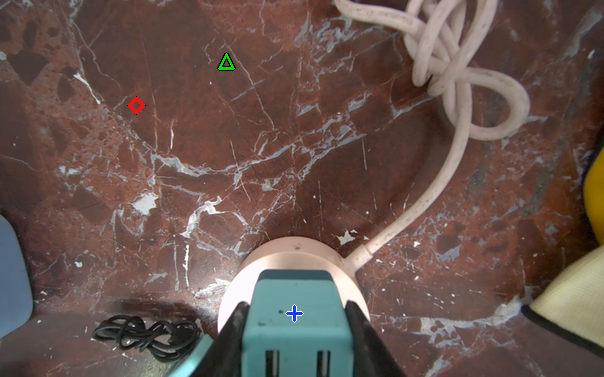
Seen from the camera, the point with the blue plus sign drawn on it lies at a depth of 81mm.
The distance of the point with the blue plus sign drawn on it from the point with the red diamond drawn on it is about 176mm.
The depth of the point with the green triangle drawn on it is 152mm.
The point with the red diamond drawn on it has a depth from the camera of 159mm.
